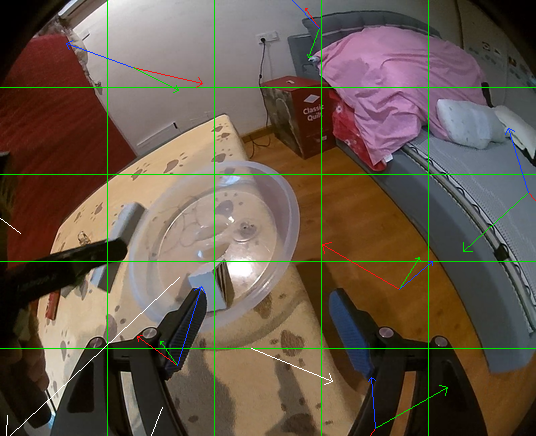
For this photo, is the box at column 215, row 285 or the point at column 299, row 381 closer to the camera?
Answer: The point at column 299, row 381
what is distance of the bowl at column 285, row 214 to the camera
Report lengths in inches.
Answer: Approx. 8.6 inches
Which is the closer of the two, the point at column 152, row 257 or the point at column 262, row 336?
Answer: The point at column 262, row 336
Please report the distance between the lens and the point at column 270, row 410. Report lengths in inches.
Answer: Approx. 5.3 inches
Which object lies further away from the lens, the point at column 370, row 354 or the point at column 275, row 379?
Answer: The point at column 275, row 379
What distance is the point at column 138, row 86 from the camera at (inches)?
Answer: Approx. 40.8 inches
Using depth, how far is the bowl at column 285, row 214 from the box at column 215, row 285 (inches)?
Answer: Approx. 4.0 inches
